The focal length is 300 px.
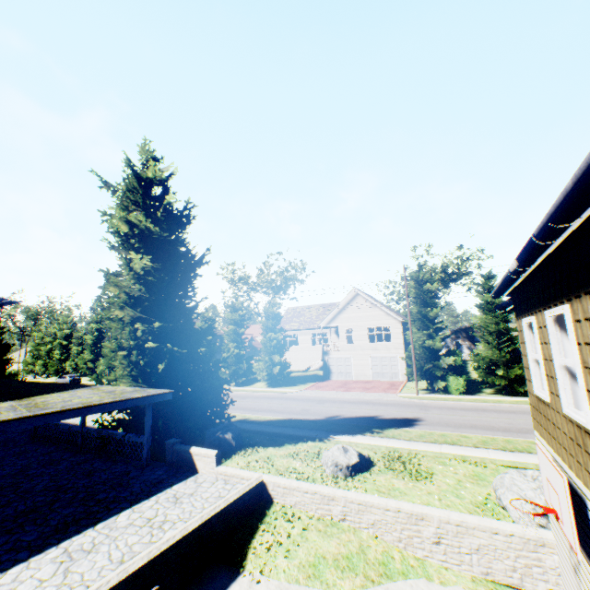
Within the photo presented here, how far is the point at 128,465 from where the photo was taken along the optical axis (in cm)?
1250

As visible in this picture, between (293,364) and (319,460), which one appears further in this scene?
(293,364)

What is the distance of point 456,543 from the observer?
7324mm

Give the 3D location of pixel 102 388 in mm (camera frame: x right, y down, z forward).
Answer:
(-7814, 3804, 11992)

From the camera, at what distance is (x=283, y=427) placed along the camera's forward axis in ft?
56.4

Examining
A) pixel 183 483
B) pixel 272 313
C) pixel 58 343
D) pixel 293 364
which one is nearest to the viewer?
pixel 183 483

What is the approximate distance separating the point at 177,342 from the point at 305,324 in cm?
3283

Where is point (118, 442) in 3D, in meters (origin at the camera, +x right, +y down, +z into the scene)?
(-8.39, 6.99, 14.02)

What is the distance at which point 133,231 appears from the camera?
13703mm

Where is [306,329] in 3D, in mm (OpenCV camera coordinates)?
(1760, 5281, 45062)

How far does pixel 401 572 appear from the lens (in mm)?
7305

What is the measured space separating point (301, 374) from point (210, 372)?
78.5 ft

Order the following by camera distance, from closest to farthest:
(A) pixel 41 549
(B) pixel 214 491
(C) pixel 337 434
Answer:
(A) pixel 41 549, (B) pixel 214 491, (C) pixel 337 434

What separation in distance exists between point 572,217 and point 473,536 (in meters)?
8.14

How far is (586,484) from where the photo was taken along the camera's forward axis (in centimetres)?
419

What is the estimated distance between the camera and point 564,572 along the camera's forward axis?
6000 mm

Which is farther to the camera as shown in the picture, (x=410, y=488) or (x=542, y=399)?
(x=410, y=488)

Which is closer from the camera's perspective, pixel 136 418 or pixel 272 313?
pixel 136 418

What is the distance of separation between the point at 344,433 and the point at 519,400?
15.9 meters

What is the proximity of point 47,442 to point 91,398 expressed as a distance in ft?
30.6

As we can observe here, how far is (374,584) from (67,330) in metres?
71.7

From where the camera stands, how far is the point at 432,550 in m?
7.54

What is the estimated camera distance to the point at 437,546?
751cm
